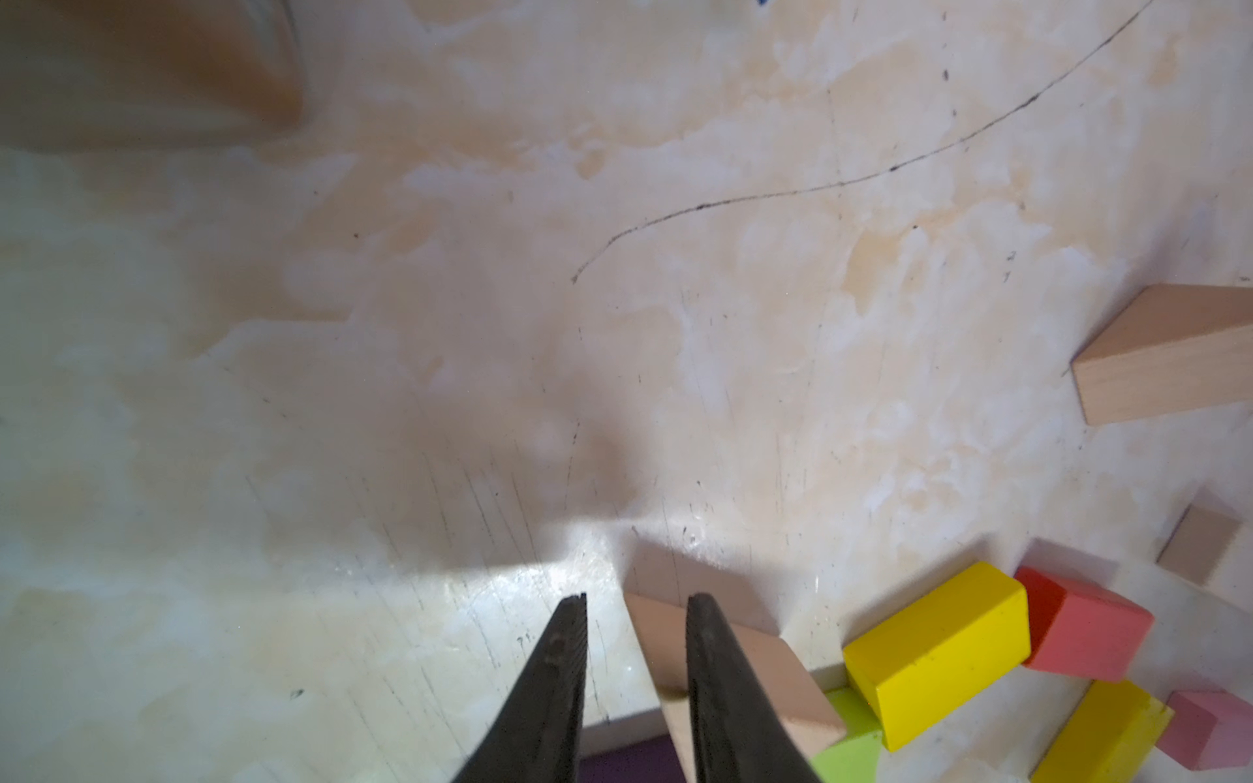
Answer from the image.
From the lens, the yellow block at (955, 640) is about 13.7cm away.
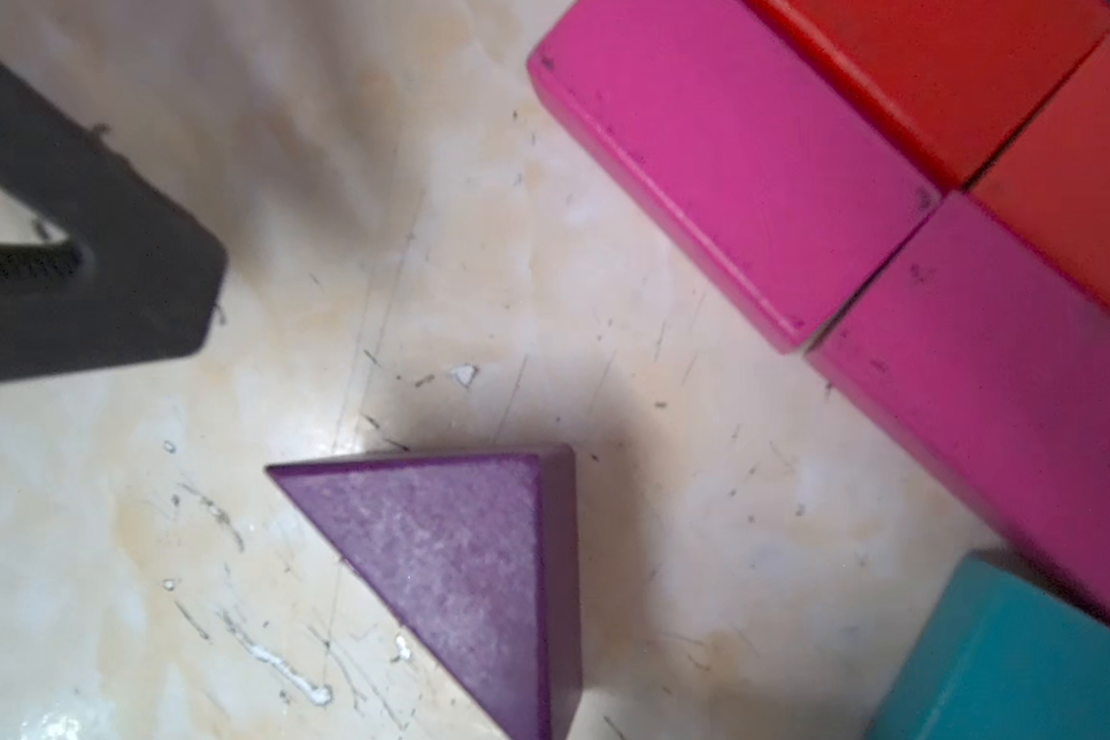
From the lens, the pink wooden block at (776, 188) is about 9.7cm away.
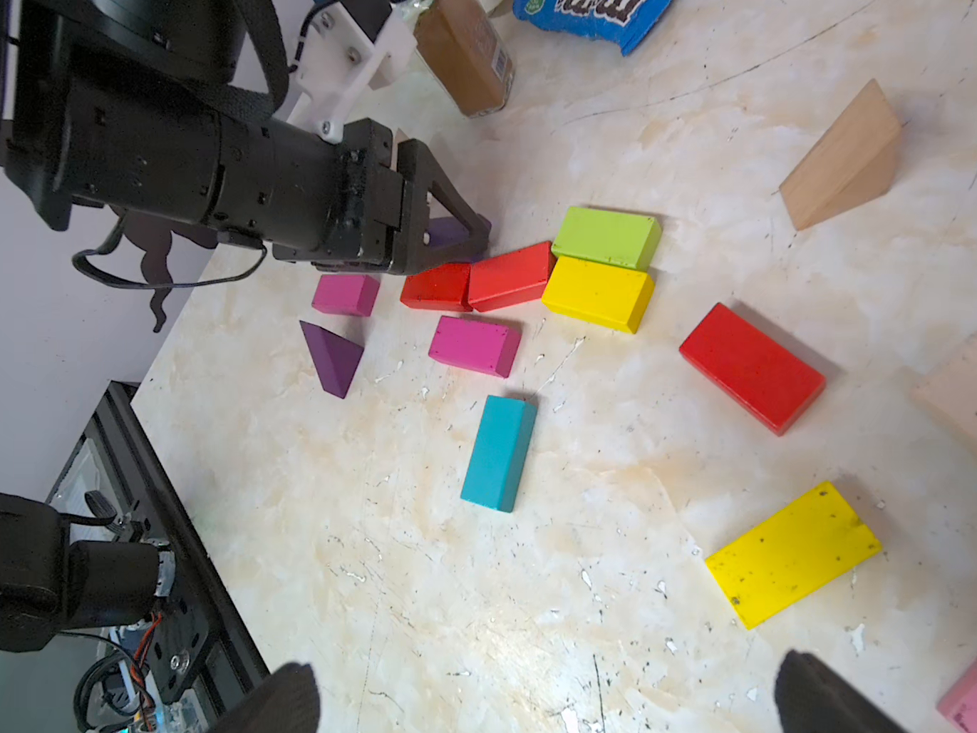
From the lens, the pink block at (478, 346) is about 30.8cm away.
